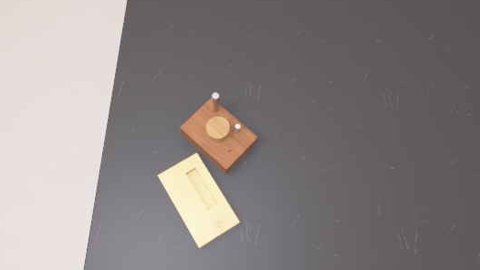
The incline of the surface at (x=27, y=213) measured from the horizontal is 0 deg.
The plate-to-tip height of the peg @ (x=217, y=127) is 0.9 in.
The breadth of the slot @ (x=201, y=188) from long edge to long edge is 0.7 in.
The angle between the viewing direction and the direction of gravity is 20 deg.
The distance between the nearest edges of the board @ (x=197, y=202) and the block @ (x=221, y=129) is 0.3 in.
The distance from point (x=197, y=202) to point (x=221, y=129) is 4.7 in.
